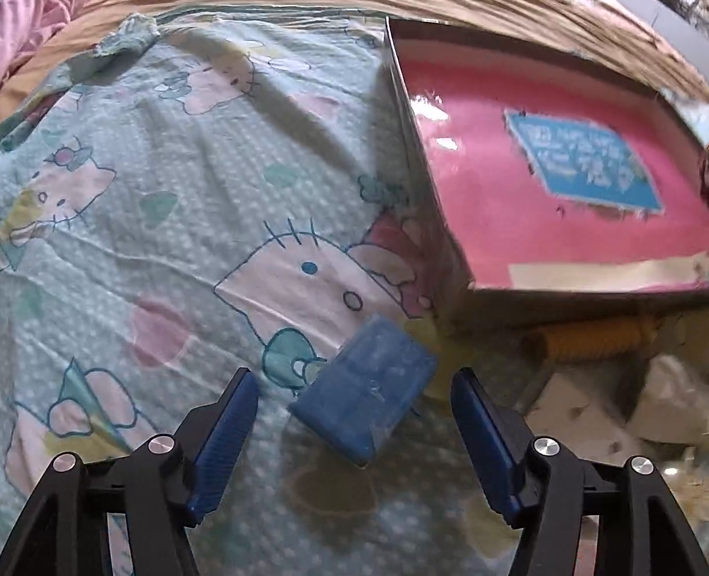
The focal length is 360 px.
**How far is the tray @ (x=434, y=198) from me, looking through this camera? Report lengths in mm. Tell me briefly.**
130 mm.

**Between the bed @ (x=122, y=209) and the small box @ (x=365, y=391), which is nearer the lens? Answer in a sentence.**
The small box is nearer the lens.

**I want the one farther from the camera, point (x=595, y=355) or point (x=411, y=40). Answer in a sentence.**
The farther one is point (x=411, y=40).

**Estimate the distance from the camera to point (x=135, y=385). Report lengths in mm. Answer in a sentence.**
Its depth is about 118 mm.

